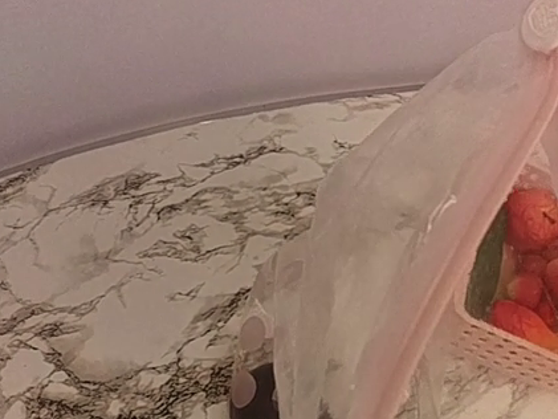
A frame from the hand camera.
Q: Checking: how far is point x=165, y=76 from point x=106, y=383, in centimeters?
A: 33.4
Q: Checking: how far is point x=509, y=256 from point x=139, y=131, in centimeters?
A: 43.4
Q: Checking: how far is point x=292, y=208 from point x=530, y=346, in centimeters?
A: 26.6
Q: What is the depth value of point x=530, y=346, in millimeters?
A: 298
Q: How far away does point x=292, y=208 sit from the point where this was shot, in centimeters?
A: 46.1
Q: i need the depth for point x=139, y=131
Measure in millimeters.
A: 518
